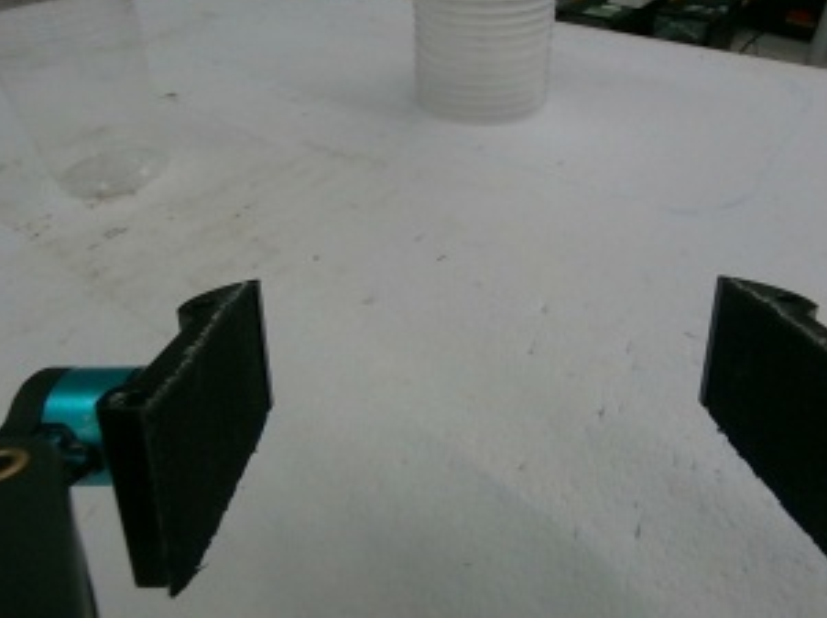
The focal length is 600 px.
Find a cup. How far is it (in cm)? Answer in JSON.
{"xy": [45, 9], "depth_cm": 20.0}
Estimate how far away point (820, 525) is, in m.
0.075
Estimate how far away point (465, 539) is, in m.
0.130
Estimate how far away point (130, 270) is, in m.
0.211
